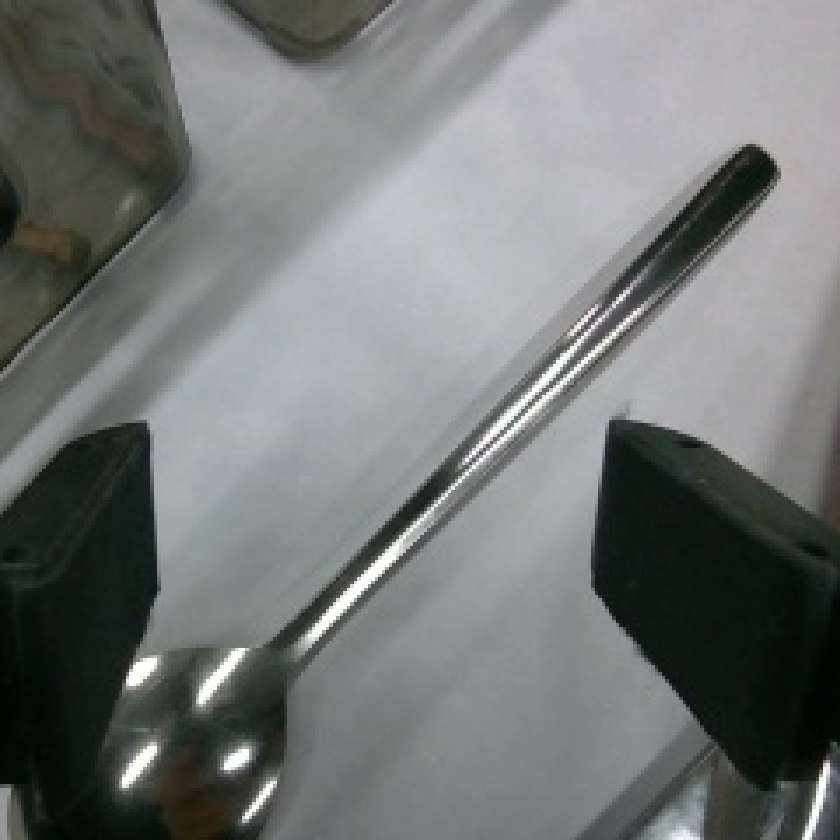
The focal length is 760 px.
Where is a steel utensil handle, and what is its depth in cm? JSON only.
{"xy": [701, 225], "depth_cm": 14.4}
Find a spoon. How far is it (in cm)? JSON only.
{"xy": [187, 775], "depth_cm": 12.3}
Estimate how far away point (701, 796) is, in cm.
11.8
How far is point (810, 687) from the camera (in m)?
0.06
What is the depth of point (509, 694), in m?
0.13
